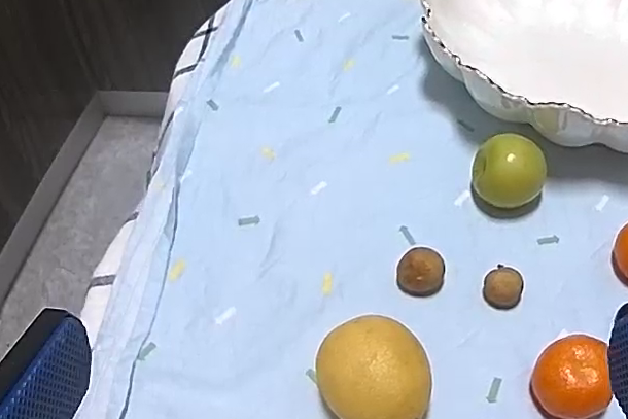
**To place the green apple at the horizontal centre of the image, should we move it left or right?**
left

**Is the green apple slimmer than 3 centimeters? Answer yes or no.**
no

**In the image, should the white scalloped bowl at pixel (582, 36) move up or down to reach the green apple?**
down

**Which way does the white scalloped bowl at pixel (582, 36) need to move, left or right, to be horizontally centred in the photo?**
left

